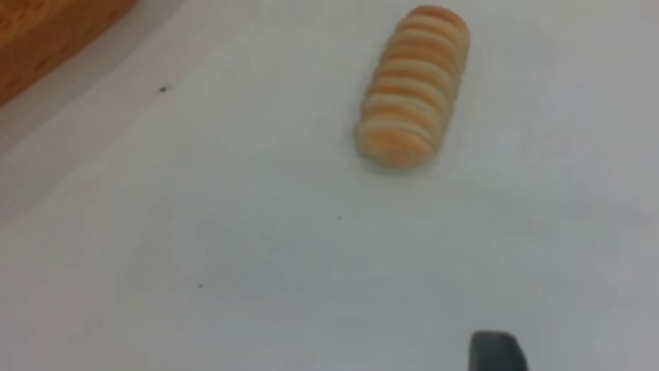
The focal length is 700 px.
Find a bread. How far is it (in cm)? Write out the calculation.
Pixel: (410, 95)
Endpoints: (374, 74), (454, 100)
Span in pixels = sqrt((454 - 374)**2 + (100 - 74)**2) = 84 px
Physical span ~ 6.1 cm
Distance from the camera = focal length * physical span / span in pixels = 700 * 6.1 / 84 = 50.8 cm
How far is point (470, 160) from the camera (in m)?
0.510
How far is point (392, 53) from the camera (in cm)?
51.3
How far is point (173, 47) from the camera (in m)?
0.552
